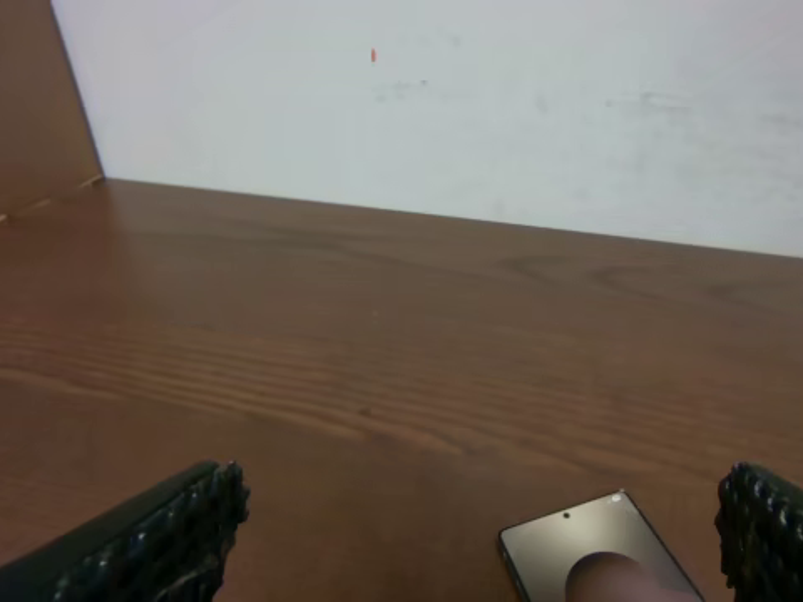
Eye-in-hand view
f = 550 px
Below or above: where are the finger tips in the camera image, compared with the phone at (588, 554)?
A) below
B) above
B

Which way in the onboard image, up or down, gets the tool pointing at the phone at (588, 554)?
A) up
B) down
B

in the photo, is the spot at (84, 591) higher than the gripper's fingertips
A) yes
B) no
B

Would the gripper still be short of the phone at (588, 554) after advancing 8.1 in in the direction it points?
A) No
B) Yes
A

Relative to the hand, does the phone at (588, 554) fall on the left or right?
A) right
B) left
A

